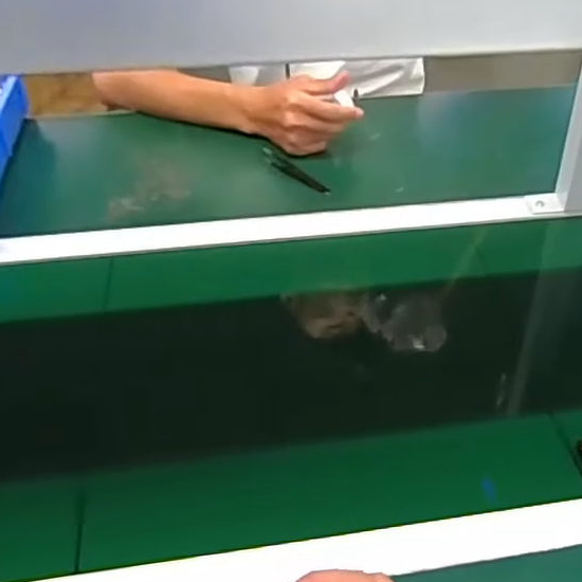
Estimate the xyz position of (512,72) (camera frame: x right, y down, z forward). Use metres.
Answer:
(0.359, -0.343, 1.172)

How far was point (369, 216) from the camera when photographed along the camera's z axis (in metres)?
0.897

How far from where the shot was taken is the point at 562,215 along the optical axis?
842 millimetres

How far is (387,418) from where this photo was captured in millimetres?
1374

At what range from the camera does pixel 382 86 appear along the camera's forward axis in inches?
45.70

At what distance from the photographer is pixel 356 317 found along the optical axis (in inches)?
51.53

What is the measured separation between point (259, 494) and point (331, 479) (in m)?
0.065

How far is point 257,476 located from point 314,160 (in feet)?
1.574

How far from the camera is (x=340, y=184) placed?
0.989 metres

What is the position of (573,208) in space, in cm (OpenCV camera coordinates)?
(33.5, -9.7, 83.0)

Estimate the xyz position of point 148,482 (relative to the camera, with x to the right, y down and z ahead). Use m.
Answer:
(-0.116, 0.161, 0.602)

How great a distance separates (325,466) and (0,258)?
1.511 ft

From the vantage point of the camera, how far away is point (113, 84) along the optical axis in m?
1.035

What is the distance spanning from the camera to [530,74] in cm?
116.2

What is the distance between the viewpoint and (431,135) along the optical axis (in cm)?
112.9
